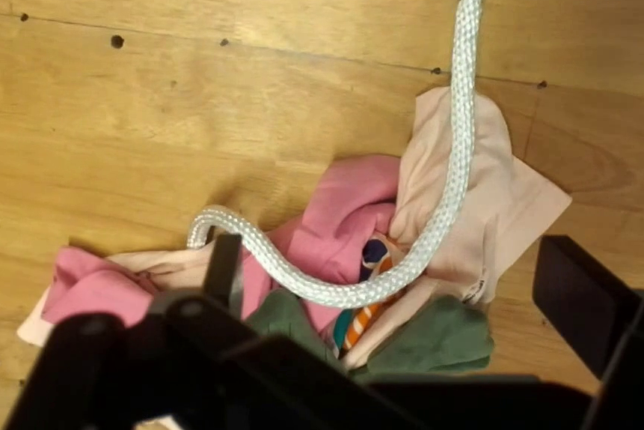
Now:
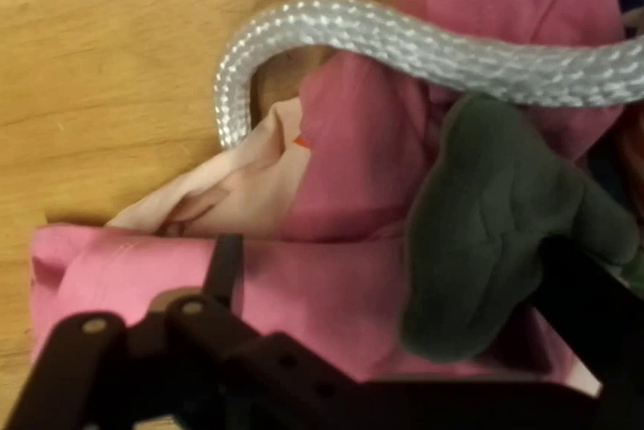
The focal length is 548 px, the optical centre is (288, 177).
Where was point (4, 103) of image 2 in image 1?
[80, 177]
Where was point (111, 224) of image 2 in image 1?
[109, 258]
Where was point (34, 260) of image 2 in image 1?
[57, 266]
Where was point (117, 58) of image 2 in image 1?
[154, 179]
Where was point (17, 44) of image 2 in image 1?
[104, 153]
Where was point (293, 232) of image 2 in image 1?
hidden
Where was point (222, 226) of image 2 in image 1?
[174, 284]
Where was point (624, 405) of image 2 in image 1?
on the gripper
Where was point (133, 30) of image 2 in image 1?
[168, 170]
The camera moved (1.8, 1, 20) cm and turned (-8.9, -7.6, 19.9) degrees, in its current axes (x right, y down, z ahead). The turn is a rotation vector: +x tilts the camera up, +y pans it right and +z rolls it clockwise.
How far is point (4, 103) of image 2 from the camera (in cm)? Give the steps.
In image 1: (80, 177)
Lens distortion: small
Without the rotation = (80, 177) rotated by (8.9, 7.6, -19.9) degrees = (155, 151)
Disparity in x = 155 - 4 = 151 px
Pixels from centre = 155 - 288 = -133 px
Depth = (focal length × move right - pixels from centre × move ahead) / disparity = (548 × 1.8 - (-133) × 20) / 151 = (986.4 - (-2660)) / 151 = 3646.4 / 151 = 24.1 cm
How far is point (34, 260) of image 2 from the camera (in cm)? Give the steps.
In image 1: (57, 266)
Lens distortion: small
Without the rotation = (57, 266) rotated by (8.9, 7.6, -19.9) degrees = (168, 236)
Disparity in x = 168 - 34 = 134 px
Pixels from centre = 168 - 288 = -120 px
Depth = (focal length × move right - pixels from centre × move ahead) / disparity = (548 × 1.8 - (-120) × 20) / 134 = (986.4 - (-2400)) / 134 = 3386.4 / 134 = 25.3 cm
